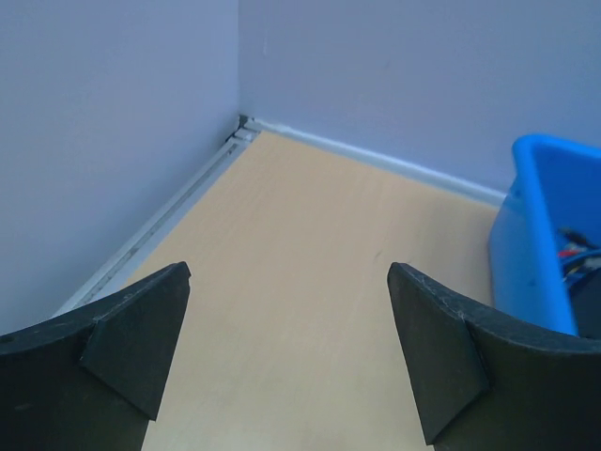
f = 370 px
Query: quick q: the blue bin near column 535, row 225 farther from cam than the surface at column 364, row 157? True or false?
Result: false
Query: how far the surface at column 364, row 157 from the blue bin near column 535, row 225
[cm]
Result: 29.2
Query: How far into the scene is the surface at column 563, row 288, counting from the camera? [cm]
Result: 24.5
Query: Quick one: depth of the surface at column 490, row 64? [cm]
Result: 42.0
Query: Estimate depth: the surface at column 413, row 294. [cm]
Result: 11.9
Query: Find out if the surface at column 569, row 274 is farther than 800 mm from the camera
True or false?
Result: false
